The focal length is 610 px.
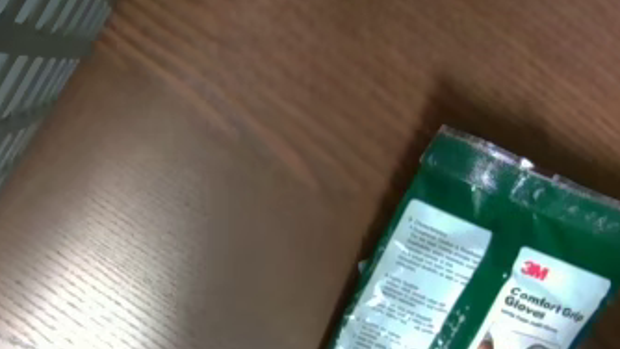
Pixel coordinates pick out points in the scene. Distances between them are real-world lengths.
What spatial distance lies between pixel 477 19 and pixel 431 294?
0.166m

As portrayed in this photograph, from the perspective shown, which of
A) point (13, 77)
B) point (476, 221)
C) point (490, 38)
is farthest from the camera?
point (490, 38)

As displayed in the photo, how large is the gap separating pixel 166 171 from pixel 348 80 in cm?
12.3

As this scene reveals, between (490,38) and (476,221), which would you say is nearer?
(476,221)

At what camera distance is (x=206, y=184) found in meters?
0.367

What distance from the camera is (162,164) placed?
363 mm

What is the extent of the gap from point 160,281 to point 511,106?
0.242m

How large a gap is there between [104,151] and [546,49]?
0.275 m

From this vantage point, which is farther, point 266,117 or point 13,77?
point 266,117

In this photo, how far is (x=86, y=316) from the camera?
366 millimetres

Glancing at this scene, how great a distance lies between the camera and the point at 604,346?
16.15 inches

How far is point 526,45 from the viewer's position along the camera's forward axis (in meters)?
0.383

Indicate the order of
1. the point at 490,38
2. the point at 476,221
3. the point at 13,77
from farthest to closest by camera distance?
the point at 490,38 > the point at 476,221 > the point at 13,77

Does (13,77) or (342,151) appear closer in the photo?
(13,77)

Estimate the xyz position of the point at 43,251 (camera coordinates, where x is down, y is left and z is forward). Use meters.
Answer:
(0.048, 0.167, 0.359)

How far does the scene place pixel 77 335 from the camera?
1.202ft

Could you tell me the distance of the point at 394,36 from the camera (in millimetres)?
372

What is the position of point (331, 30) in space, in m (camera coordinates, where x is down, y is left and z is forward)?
(-0.086, -0.011, 0.367)

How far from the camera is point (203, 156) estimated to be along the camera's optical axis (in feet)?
1.198

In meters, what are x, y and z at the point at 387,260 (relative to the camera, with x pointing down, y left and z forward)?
(0.050, -0.043, 0.356)

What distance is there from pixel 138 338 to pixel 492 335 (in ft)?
0.707

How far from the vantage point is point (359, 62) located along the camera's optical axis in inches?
14.61

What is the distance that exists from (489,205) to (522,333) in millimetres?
80
